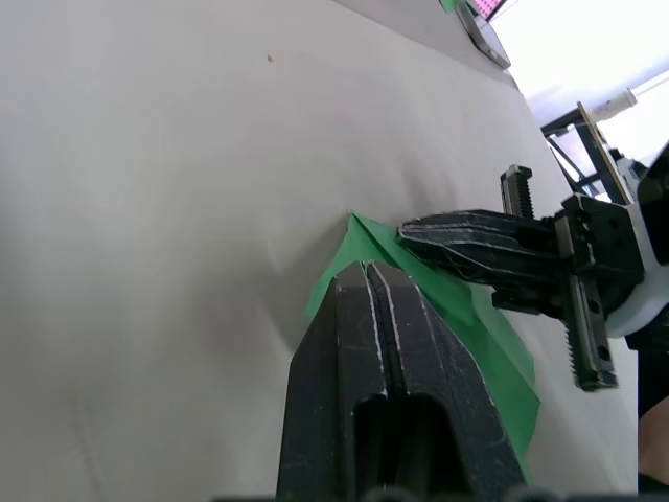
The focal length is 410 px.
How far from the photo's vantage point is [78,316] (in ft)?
0.332

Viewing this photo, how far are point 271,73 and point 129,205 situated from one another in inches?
4.38

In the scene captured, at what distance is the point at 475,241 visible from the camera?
0.593 ft

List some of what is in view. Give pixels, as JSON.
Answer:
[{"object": "sheet", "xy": [492, 340]}]

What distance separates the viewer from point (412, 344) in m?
0.065

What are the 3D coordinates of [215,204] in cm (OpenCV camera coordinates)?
(-4.1, -1.6, 14.3)

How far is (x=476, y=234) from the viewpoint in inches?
7.19

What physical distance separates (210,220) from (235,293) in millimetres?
27

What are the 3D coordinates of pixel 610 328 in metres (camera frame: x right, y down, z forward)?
(0.133, 0.038, 0.196)

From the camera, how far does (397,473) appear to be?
60mm

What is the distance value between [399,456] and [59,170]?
11.5 centimetres

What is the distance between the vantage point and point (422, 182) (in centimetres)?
26.0

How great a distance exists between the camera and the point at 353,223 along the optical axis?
0.185m

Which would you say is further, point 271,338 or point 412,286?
point 271,338

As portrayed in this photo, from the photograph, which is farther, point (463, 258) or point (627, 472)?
point (627, 472)

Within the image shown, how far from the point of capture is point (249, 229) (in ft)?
0.486

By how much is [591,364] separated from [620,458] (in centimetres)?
21.2

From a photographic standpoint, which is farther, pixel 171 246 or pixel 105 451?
pixel 171 246
